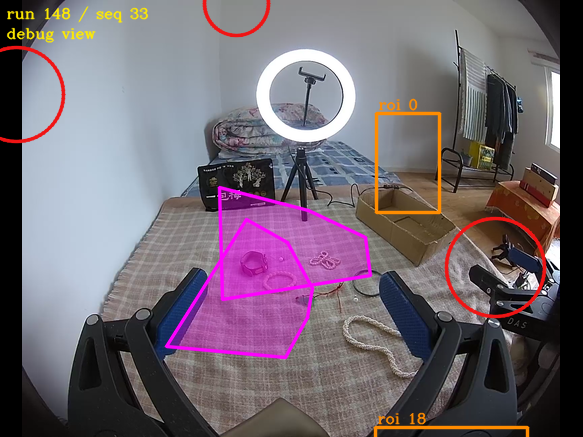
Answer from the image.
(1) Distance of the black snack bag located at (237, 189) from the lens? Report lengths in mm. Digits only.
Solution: 617
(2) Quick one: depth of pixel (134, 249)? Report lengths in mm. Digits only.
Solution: 448
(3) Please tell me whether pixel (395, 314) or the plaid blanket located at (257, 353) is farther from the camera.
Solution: plaid blanket located at (257, 353)
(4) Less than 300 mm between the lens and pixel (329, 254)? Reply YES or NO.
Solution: NO
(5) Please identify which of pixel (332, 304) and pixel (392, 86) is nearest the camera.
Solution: pixel (332, 304)
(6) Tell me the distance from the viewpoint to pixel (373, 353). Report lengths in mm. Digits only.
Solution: 242
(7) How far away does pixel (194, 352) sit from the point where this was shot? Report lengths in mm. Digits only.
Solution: 241
